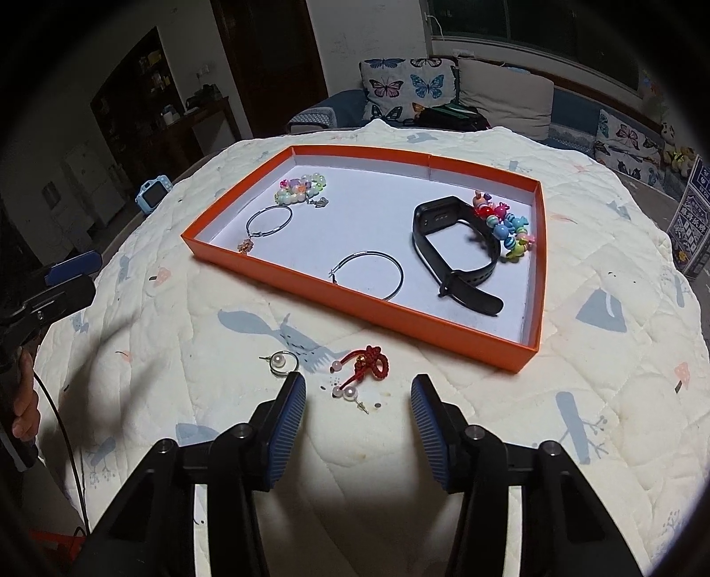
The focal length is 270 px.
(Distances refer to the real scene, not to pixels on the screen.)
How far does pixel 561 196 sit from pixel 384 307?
9.89 inches

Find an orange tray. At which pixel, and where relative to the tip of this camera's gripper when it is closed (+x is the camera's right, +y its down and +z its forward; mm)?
(364, 306), offset (3, -37, 22)

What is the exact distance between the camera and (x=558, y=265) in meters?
0.168

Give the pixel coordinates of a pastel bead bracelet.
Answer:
(301,189)

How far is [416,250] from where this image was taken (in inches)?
7.81

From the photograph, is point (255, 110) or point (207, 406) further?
point (255, 110)

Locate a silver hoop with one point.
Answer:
(370,275)

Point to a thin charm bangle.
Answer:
[268,221]

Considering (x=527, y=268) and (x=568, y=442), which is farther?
(x=527, y=268)

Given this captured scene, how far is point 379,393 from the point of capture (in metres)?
0.140

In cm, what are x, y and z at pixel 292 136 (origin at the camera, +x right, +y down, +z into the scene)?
(-12.4, -33.1, 44.3)

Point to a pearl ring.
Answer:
[281, 362]

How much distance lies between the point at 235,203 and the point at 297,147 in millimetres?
113

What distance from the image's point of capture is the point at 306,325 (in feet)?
0.575

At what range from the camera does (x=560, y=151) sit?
0.290 metres

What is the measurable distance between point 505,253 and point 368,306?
4.75 inches

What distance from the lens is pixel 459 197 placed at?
23.4cm

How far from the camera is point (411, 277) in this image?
18.3 cm

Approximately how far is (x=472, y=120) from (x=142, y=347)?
1552mm

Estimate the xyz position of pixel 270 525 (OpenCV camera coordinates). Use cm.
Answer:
(-4.4, 11.0, 10.0)

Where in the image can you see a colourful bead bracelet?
[506,226]

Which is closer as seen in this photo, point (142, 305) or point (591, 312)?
point (591, 312)

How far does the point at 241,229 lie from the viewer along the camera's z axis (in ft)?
0.830
